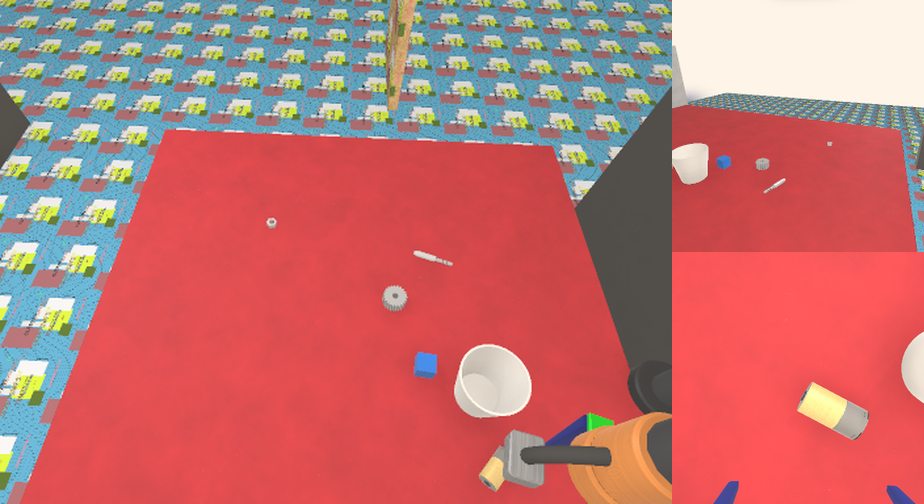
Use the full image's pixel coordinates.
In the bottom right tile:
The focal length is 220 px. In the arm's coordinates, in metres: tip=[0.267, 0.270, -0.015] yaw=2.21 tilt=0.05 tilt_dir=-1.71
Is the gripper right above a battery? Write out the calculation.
Battery: at (833, 411)
Going straight down, the gripper lands at: (808, 435)
Gap right in the image ~ 0.016 m
Gap up in the image ~ 0.029 m
Image right, in the arm's axes = (cos(yaw), sin(yaw)) = (cos(2.21), sin(2.21)) = (-0.597, 0.803)
Image up, in the arm's axes = (-sin(yaw), cos(yaw)) = (-0.803, -0.597)
Move = gap right * image right + gap up * image up = 0.016 * (-0.597, 0.803) + 0.029 * (-0.803, -0.597) = (-0.033, -0.004) m
Goal = tip + move = (0.267, 0.270) + (-0.033, -0.004) = (0.234, 0.266) m
Distance to move = sqrt((-0.033)**2 + (-0.004)**2) = 0.033 m
Lined up (within 0.02 m)? 0.033 >= 0.02, so no
